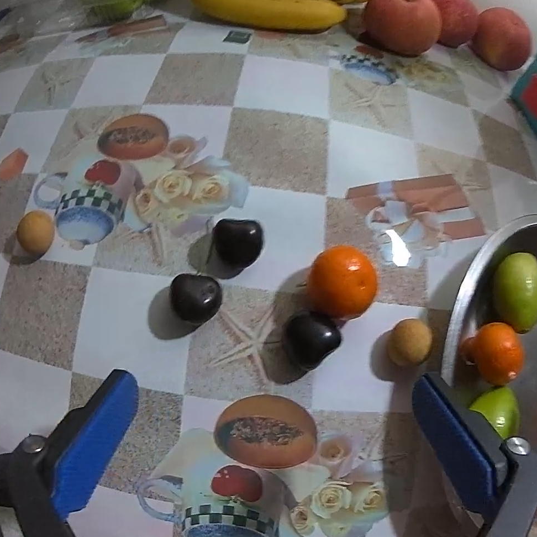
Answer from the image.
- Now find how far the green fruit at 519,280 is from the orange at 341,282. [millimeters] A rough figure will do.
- I'd say 117 mm.
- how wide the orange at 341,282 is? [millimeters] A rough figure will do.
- I'd say 35 mm.
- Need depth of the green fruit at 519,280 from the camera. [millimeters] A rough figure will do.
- The green fruit at 519,280 sits about 165 mm away.
